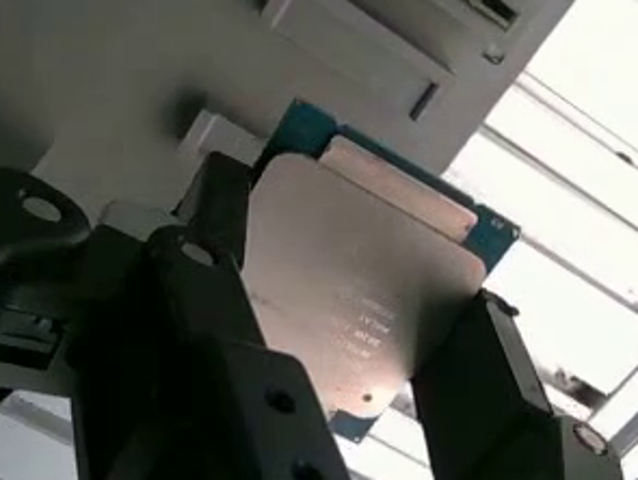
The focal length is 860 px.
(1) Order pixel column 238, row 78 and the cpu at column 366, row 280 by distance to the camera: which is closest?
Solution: the cpu at column 366, row 280
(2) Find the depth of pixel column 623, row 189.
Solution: 28.6 centimeters
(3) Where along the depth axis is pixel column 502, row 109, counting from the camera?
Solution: 27.3 centimeters
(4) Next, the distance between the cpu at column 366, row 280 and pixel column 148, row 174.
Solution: 14.5 centimeters
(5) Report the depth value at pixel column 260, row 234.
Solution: 14.0 centimeters
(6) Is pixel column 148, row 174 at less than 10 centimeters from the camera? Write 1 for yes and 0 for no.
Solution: 0
